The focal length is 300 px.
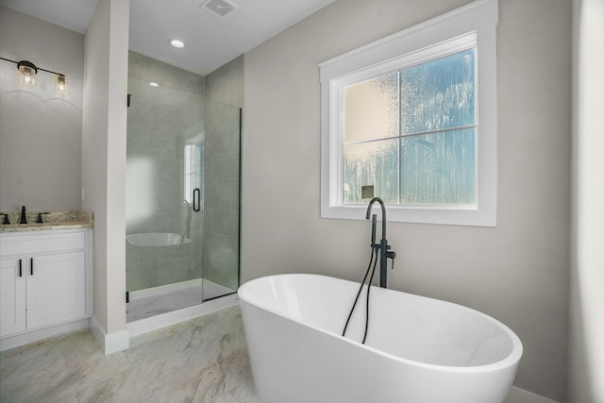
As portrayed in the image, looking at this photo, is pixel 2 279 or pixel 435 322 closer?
pixel 435 322

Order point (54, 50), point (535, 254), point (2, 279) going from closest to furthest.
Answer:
point (535, 254)
point (2, 279)
point (54, 50)

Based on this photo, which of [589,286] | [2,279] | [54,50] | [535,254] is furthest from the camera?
[54,50]

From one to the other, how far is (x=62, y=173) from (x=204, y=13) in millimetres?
1919

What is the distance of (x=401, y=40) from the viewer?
1.95 m

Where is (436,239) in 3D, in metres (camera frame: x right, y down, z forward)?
(0.81, 0.23, 1.79)

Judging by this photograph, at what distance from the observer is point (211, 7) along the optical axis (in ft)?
7.97

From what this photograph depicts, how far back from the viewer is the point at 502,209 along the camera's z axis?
1557mm

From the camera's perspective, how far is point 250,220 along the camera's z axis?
120 inches

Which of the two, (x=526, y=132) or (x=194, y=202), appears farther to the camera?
(x=194, y=202)

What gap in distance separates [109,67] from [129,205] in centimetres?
105

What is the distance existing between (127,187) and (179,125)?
2.54 feet

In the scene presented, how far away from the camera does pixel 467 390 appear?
3.14 feet

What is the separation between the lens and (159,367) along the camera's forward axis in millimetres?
1903

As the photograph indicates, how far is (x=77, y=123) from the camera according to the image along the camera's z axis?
2.78 metres

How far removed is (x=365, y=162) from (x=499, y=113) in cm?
90

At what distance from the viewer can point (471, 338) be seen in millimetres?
1383

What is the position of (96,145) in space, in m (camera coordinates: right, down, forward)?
(-1.64, -0.45, 2.37)

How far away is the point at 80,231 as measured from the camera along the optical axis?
239 centimetres

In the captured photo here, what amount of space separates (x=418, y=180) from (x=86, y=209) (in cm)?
277

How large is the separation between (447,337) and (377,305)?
1.33 feet

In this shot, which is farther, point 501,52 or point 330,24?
point 330,24

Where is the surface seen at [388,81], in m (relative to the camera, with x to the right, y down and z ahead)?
(0.63, -0.87, 2.15)
